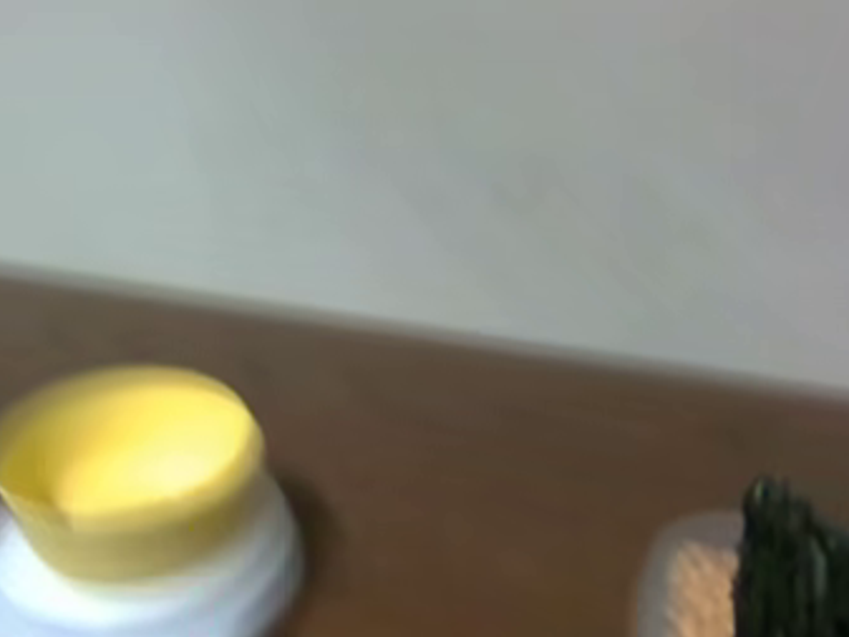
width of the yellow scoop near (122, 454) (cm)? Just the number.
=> 11.5
